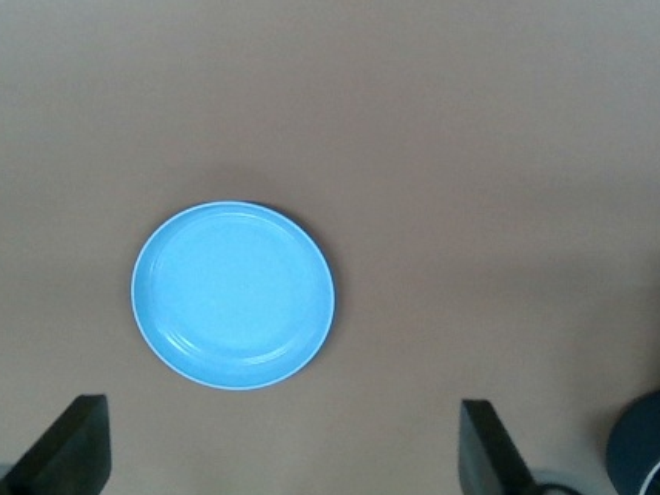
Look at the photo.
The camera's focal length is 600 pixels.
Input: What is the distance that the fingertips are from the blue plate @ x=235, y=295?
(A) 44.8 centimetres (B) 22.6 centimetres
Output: A
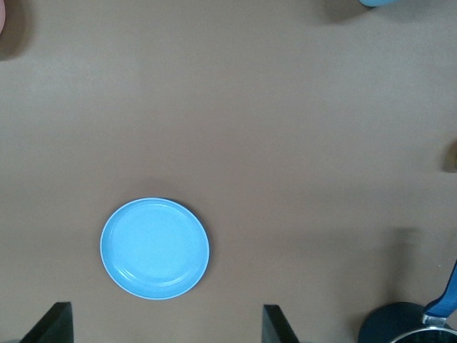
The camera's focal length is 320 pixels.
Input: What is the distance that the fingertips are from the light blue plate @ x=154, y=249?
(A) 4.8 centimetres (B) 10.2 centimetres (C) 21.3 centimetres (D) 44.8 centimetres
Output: D
